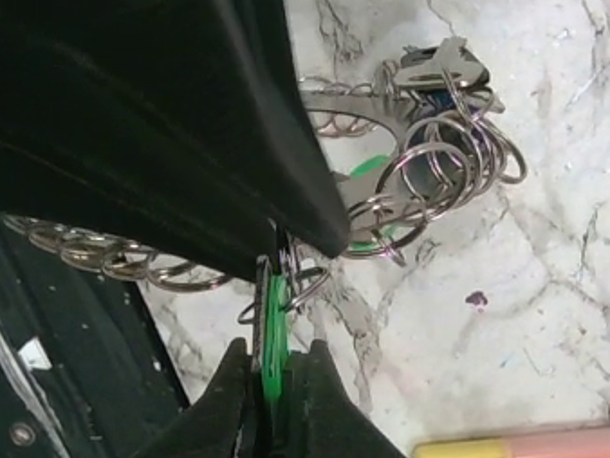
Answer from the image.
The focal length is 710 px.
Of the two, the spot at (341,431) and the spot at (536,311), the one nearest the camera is the spot at (341,431).
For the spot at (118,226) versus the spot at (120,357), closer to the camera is the spot at (118,226).
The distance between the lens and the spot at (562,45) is 269 mm.
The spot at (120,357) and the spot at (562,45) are 228 mm apart.
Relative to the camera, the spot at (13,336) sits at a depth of 315 mm.
